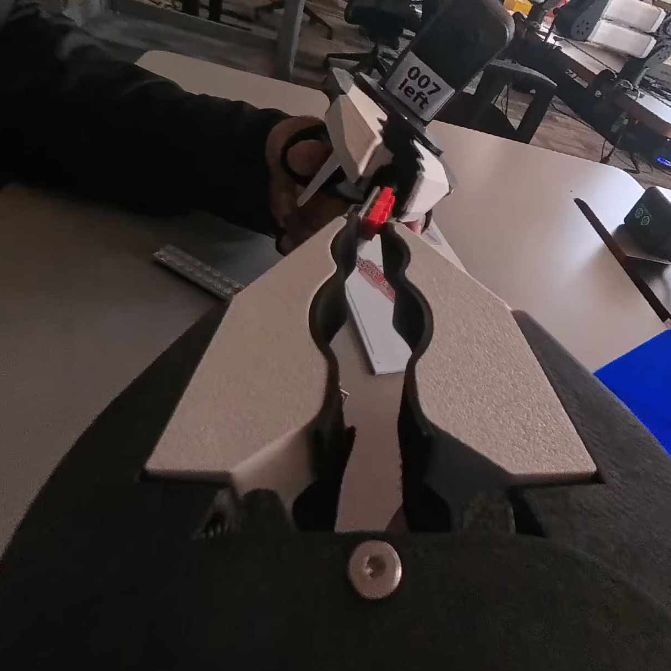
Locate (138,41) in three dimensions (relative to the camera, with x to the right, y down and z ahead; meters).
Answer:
(-0.859, -1.311, 1.841)

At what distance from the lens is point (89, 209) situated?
0.342m

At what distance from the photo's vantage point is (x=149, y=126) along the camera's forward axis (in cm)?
31.9

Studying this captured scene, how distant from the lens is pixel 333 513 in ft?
0.792

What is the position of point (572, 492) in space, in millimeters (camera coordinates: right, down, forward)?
(34, 21, 65)

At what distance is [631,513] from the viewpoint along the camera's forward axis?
0.062m

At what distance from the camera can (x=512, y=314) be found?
0.304 feet

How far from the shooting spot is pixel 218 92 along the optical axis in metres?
0.517

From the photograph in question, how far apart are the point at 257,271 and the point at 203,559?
0.297 meters

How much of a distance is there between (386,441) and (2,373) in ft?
0.678

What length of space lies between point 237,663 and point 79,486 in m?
0.034

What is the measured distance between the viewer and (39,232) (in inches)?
12.44

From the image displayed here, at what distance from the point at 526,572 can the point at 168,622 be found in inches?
1.53

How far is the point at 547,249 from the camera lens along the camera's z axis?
1.492 feet

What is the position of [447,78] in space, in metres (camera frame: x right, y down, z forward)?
(0.072, -0.166, 0.255)

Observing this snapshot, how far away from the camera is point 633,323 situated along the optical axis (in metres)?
0.400
